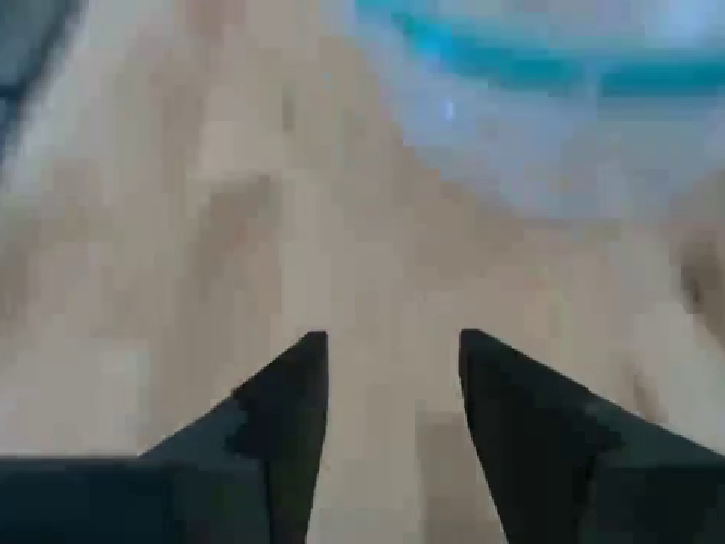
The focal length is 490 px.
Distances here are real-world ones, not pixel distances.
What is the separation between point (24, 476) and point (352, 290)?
129 mm

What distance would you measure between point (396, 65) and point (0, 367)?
0.634 ft

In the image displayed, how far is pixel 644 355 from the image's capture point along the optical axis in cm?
14.0

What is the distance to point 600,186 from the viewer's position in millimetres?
170

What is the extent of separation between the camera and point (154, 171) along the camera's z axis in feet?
0.655

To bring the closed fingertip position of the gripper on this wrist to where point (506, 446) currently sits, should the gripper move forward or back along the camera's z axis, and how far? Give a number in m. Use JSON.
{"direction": "back", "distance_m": 0.026}

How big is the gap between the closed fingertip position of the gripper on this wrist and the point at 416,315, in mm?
45

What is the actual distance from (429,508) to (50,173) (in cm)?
19.9

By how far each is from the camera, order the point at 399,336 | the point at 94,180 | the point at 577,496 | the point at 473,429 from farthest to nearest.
the point at 94,180
the point at 399,336
the point at 473,429
the point at 577,496

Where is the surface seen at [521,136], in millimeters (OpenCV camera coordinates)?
(60, -51, 186)

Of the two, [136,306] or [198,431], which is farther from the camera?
[136,306]

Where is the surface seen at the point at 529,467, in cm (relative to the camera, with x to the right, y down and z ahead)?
(2.6, 3.0, 7.5)

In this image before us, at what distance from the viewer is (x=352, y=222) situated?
17.6 cm

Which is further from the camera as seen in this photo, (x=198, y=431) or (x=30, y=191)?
(x=30, y=191)

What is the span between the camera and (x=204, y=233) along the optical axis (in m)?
0.180

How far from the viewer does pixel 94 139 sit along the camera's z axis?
0.214 metres

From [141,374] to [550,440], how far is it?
0.408 feet

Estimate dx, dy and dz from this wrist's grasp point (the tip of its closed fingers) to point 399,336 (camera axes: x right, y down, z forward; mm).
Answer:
(2, 1, 41)

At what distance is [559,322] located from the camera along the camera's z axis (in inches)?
5.80

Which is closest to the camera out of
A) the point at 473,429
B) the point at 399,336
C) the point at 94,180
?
the point at 473,429

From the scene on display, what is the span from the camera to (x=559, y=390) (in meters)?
0.075

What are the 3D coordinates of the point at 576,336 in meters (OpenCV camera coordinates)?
(0.063, 0.019, 0.145)

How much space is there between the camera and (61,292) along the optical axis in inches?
6.70

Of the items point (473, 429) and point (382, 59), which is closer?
point (473, 429)

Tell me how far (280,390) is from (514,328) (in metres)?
0.094

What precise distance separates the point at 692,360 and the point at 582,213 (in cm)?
5.6

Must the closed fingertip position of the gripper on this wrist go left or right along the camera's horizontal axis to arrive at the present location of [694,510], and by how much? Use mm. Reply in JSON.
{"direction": "right", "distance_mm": 21}
